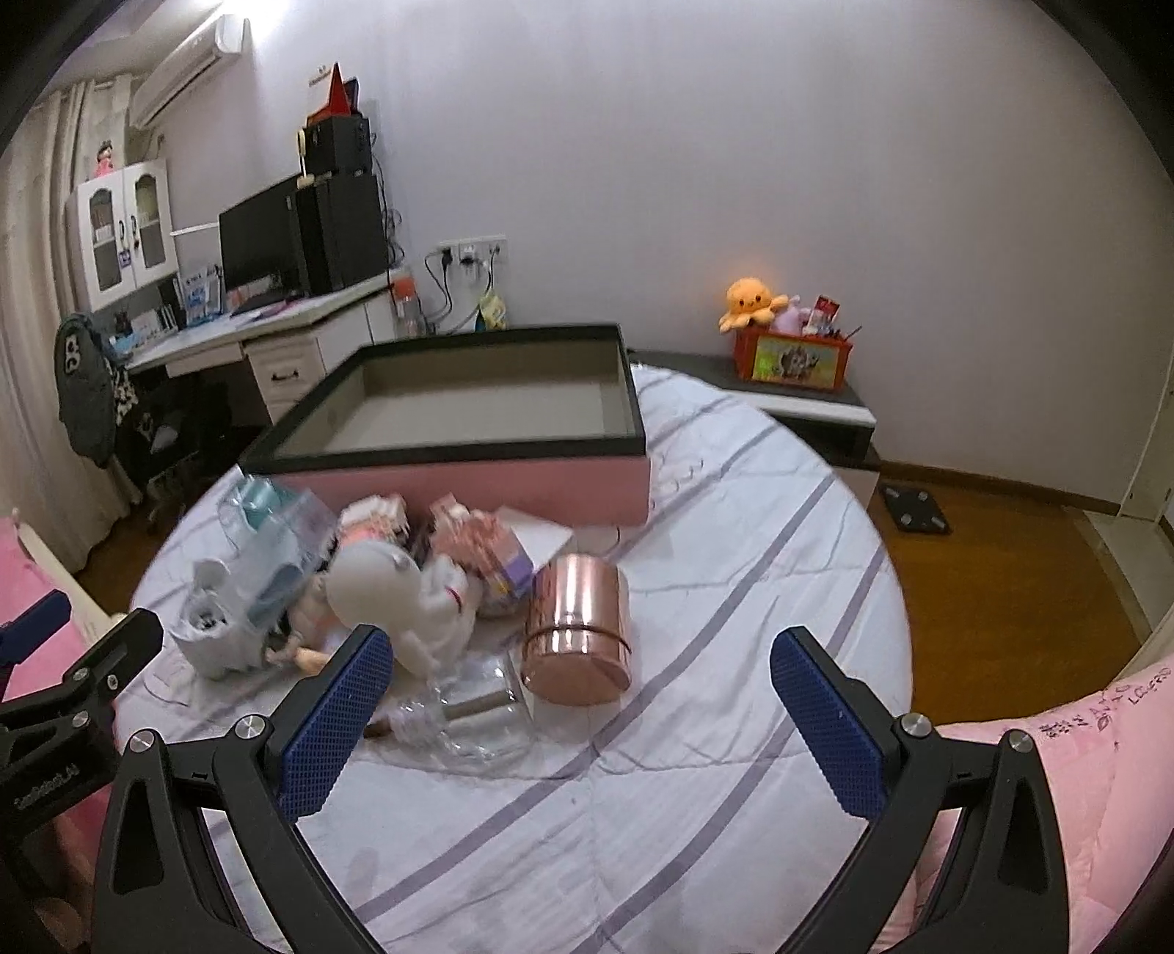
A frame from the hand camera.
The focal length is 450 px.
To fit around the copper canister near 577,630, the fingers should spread 43 millimetres.
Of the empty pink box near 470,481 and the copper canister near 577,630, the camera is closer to the copper canister.
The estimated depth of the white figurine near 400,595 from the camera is 174 millimetres.
